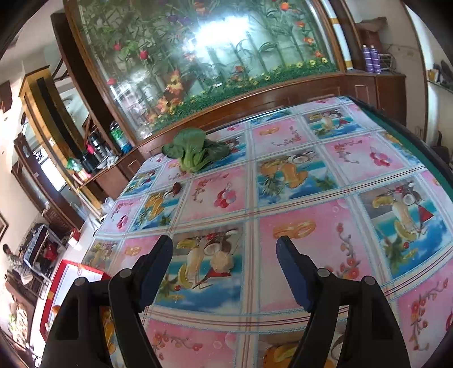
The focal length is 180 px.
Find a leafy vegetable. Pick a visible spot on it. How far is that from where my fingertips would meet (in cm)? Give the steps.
Where the fingertips would meet: at (226, 239), depth ≈ 12.9 cm
Leafy vegetable: at (194, 151), depth ≈ 39.0 cm
Ahead = object depth - fingertip depth = 39.0 - 12.9 = 26.1 cm
Right of the fingertips ≈ -7.1 cm
Down from the fingertips ≈ -12.9 cm
Total distance = sqrt(ahead^2 + right^2 + down^2) = sqrt(26.1^2 + (-7.1)^2 + (-12.9)^2) = 30.0 cm
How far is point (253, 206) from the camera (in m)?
0.259
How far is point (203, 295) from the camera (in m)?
0.181
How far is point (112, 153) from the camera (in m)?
1.360
